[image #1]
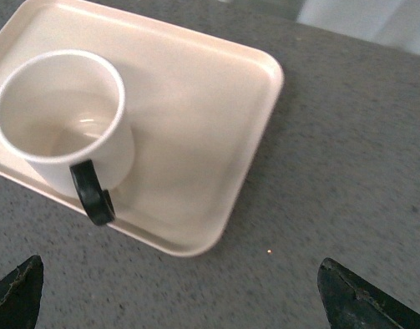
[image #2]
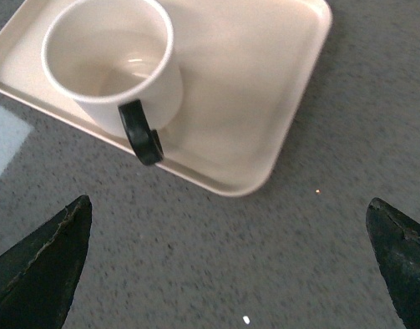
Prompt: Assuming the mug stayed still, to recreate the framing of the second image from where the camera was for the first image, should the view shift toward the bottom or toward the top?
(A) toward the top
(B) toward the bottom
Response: B

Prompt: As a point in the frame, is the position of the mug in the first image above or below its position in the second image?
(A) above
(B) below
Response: B

